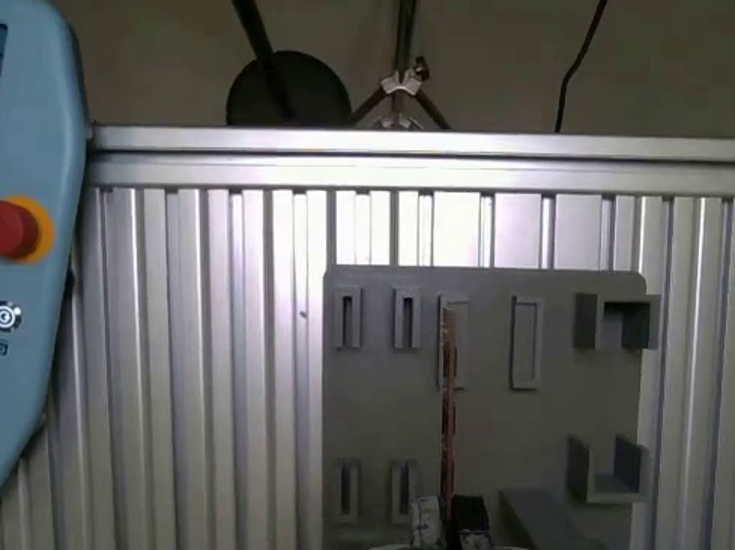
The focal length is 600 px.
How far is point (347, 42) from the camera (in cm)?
116.2
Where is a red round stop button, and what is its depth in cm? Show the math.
Location: (3, 229)
Edge pixels: (3, 202), (3, 257)
Size in the image = 257 − 202 = 55 px
Real size ≈ 2.9 cm
Distance from the camera = focal length × real size ÷ size in the image = 600 × 2.9 ÷ 55 = 31.6 cm
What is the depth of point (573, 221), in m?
0.380
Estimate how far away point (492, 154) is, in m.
0.373
